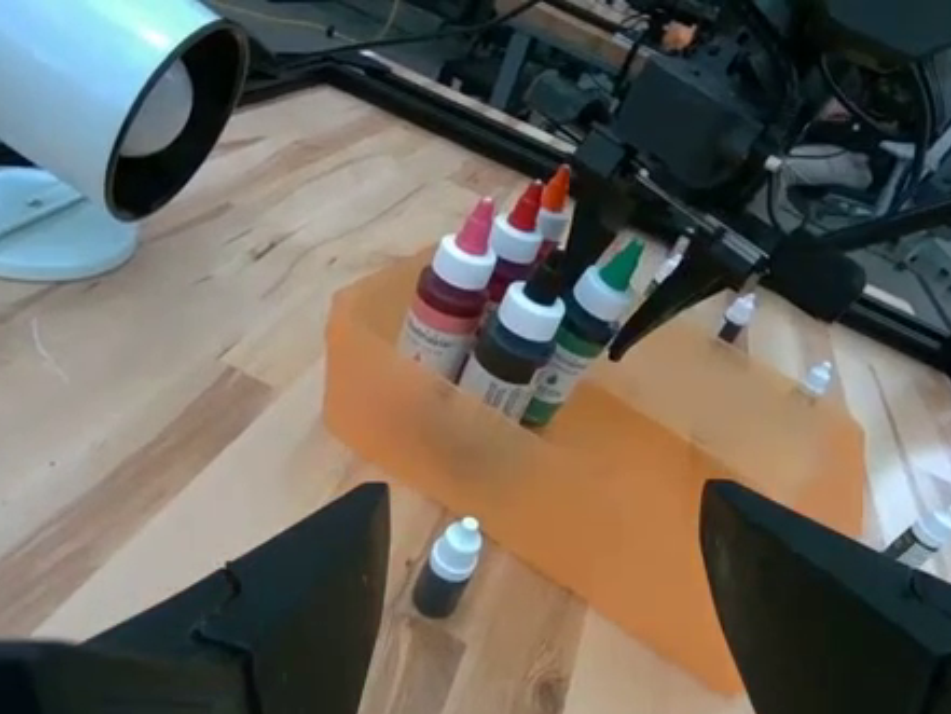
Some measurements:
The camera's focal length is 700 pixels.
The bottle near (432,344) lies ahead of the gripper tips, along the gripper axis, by 9.4 inches.
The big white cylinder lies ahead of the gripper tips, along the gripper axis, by 8.9 inches.
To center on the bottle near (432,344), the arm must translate left.
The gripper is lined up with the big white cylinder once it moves 7.5 inches left and 3.4 inches up.
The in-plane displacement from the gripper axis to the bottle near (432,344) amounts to 1.5 inches left and 1.6 inches down.
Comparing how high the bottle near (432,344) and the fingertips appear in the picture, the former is higher.
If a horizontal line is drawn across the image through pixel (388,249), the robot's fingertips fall below it.
